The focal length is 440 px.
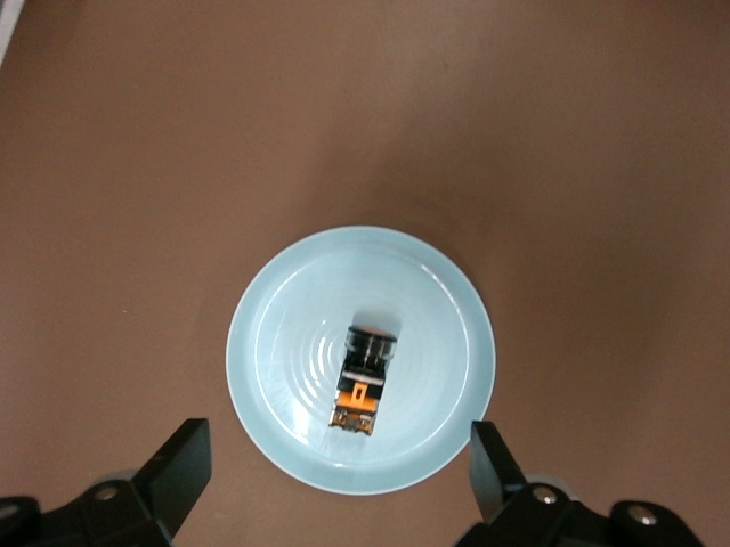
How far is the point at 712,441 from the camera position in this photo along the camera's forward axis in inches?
12.67

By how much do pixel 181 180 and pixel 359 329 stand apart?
169 millimetres

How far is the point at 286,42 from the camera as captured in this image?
12.57 inches

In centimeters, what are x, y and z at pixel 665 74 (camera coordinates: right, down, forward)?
(21.6, -14.8, 31.9)

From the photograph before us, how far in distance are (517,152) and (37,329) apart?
376mm

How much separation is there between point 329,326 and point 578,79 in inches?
10.05

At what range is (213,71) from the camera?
12.59 inches

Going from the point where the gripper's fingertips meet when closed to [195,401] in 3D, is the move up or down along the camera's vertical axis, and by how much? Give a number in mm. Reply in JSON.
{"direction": "down", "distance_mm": 29}

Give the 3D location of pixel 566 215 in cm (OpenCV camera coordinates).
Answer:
(14.4, -4.5, 32.0)

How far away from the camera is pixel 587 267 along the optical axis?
321 millimetres

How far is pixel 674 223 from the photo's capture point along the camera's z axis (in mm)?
320

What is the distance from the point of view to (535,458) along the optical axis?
1.060ft

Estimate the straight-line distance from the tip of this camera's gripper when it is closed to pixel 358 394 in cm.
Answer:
12.3

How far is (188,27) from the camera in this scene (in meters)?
0.320

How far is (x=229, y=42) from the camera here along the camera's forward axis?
12.58 inches

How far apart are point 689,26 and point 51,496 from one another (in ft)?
1.903

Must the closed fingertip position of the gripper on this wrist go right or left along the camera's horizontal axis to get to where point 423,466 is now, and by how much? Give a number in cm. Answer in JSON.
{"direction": "right", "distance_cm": 4.9}

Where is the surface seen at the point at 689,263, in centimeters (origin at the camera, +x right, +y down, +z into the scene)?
(23.5, -1.1, 32.0)

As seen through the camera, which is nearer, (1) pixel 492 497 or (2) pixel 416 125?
(1) pixel 492 497

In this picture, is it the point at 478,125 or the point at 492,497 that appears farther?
the point at 478,125

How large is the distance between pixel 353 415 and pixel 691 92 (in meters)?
0.334

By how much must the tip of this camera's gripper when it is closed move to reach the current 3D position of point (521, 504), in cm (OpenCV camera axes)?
(4.6, -1.0, -6.3)

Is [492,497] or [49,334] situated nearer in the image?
[492,497]

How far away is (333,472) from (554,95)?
0.315m

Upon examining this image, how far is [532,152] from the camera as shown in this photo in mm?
320
